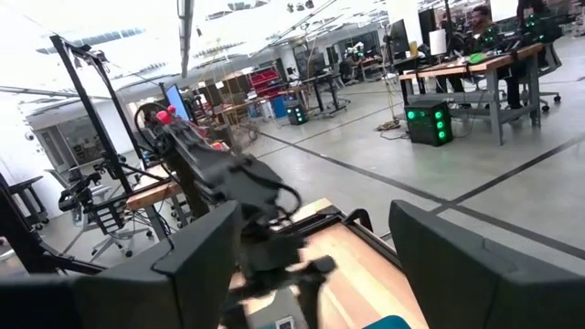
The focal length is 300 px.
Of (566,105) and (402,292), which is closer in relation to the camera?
(402,292)

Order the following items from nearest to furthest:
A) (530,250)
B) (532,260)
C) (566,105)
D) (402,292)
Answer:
(532,260), (402,292), (530,250), (566,105)

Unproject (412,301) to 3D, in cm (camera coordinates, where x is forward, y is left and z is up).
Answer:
(53.6, -22.1, -25.2)

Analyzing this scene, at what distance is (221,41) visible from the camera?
5.462 metres

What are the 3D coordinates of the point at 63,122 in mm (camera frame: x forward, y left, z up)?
(4902, 3789, 666)

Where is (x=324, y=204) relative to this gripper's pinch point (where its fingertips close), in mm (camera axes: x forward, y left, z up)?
(889, -103, -123)

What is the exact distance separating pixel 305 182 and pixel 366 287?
9.535 feet

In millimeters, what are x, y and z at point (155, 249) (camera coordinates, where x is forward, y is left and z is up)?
(68, 31, -20)

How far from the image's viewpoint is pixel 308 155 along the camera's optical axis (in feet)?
14.414

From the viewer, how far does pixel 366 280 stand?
0.619 metres

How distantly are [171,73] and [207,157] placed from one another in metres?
5.487

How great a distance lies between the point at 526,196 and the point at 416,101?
5.923 feet

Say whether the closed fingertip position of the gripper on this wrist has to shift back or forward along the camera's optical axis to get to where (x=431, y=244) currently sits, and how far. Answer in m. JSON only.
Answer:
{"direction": "back", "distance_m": 0.029}

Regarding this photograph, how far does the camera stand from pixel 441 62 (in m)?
3.358

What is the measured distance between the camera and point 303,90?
6154 mm

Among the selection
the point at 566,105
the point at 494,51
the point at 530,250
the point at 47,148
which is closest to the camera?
the point at 530,250

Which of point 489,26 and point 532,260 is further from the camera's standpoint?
point 489,26

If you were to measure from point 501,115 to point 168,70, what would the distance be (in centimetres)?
499.6

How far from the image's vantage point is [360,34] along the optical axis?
18.861 ft

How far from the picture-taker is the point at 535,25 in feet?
9.523

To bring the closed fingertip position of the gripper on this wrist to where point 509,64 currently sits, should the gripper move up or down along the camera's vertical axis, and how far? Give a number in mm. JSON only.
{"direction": "up", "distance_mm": 963}

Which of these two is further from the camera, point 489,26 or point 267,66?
point 267,66

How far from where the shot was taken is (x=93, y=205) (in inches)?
73.99

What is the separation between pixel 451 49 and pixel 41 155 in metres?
6.196

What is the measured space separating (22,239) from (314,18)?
5.819m

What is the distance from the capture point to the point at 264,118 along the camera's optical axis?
624.9 centimetres

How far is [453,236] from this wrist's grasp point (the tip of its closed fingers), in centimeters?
4.6
